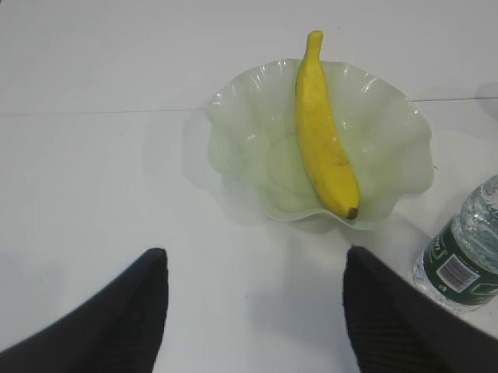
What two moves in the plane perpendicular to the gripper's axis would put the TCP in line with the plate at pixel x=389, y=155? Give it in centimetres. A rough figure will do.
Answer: The sideways and vertical offset from the gripper's axis to the plate at pixel x=389, y=155 is 14 centimetres to the right and 5 centimetres down.
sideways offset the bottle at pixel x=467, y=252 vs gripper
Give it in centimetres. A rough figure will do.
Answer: Roughly 14 centimetres to the right for the bottle at pixel x=467, y=252.
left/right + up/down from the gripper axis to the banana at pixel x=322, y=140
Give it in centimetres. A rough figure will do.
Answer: To line the gripper up with the banana at pixel x=322, y=140 in its own frame, it should move 7 centimetres to the right and 3 centimetres down.
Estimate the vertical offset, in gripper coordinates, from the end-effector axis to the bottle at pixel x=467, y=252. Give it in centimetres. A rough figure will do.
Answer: For the arm to point straight at the bottle at pixel x=467, y=252, its up/down shift in gripper coordinates is 7 centimetres down.
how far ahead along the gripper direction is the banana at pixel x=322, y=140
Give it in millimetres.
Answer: Roughly 270 millimetres ahead of the tips.
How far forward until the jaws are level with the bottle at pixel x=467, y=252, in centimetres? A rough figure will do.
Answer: 12 centimetres more.
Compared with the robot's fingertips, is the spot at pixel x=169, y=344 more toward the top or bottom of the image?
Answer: The spot at pixel x=169, y=344 is closer to the bottom edge than the robot's fingertips.
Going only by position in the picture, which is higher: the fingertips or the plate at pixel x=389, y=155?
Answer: The plate at pixel x=389, y=155 is higher in the picture.
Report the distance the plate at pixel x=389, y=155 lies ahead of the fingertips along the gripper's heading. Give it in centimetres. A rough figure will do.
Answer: I'd say 27 centimetres.
